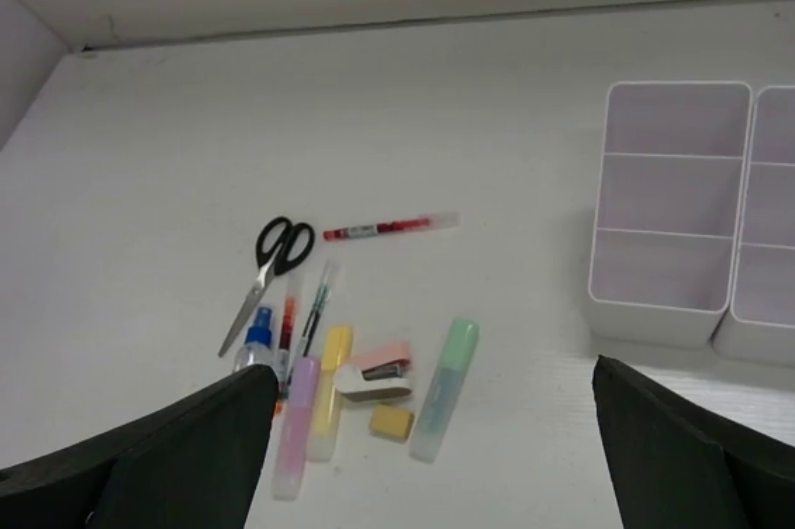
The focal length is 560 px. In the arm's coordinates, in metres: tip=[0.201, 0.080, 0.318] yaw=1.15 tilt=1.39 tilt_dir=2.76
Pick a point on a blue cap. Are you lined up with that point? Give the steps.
Blue cap: pixel (261, 329)
Spot straight below the gripper: (541, 524)
Offset right in the picture: about -0.238 m
Offset up in the picture: about 0.174 m
Picture right, in the arm's axes = (cos(yaw), sin(yaw)) = (cos(1.15), sin(1.15)) = (0.408, 0.913)
Picture up, in the arm's axes = (-sin(yaw), cos(yaw)) = (-0.913, 0.408)
Move = offset right * picture right + offset up * picture up = -0.238 * (0.408, 0.913) + 0.174 * (-0.913, 0.408) = (-0.256, -0.146) m
Goal = tip + move = (0.201, 0.080) + (-0.256, -0.146) = (-0.055, -0.066) m
Distance to move = sqrt((-0.256)^2 + (-0.146)^2) = 0.295 m
Lined up (within 0.02 m)? 0.295 >= 0.02, so no
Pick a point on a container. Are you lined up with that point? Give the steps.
Container: pixel (677, 135)
Spot straight below the gripper: (541, 524)
Offset right in the picture: about 0.135 m
Offset up in the picture: about 0.258 m
Picture right, in the arm's axes = (cos(yaw), sin(yaw)) = (cos(1.15), sin(1.15)) = (0.408, 0.913)
Picture up, in the arm's axes = (-sin(yaw), cos(yaw)) = (-0.913, 0.408)
Move = offset right * picture right + offset up * picture up = 0.135 * (0.408, 0.913) + 0.258 * (-0.913, 0.408) = (-0.180, 0.229) m
Goal = tip + move = (0.201, 0.080) + (-0.180, 0.229) = (0.021, 0.309) m
Distance to move = sqrt((-0.180)^2 + 0.229^2) = 0.291 m
Lined up (within 0.02 m)? 0.291 >= 0.02, so no
